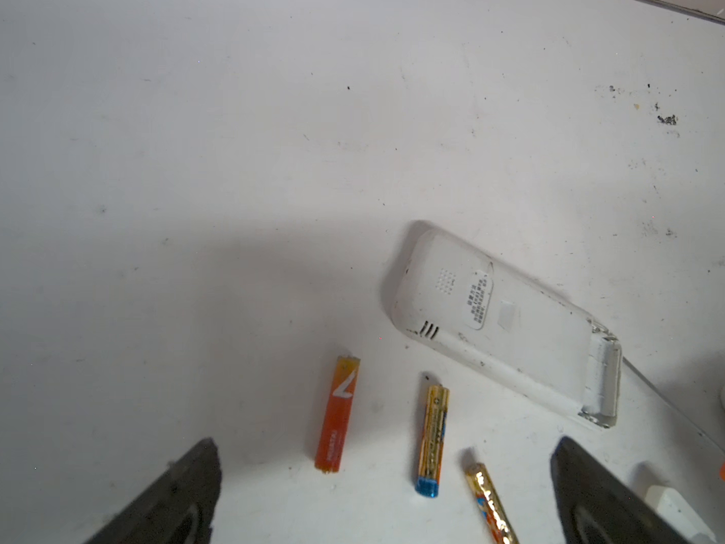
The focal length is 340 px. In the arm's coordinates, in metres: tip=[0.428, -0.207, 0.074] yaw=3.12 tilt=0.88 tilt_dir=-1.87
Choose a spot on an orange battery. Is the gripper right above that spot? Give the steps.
Orange battery: pixel (346, 369)
Spot straight below the gripper: (340, 436)
Error right in the image: about 0.001 m
Error up in the image: about 0.025 m
Image right, in the arm's axes = (cos(yaw), sin(yaw)) = (cos(3.12), sin(3.12)) = (-1.000, 0.022)
Image up, in the arm's axes = (-sin(yaw), cos(yaw)) = (-0.022, -1.000)
Move = error right * image right + error up * image up = 0.001 * (-1.000, 0.022) + 0.025 * (-0.022, -1.000) = (-0.002, -0.025) m
Target = tip + move = (0.428, -0.207) + (-0.002, -0.025) = (0.426, -0.232) m
Length of the move = sqrt((-0.002)^2 + (-0.025)^2) = 0.025 m
Lined up (within 0.02 m)? 0.025 >= 0.02, so no
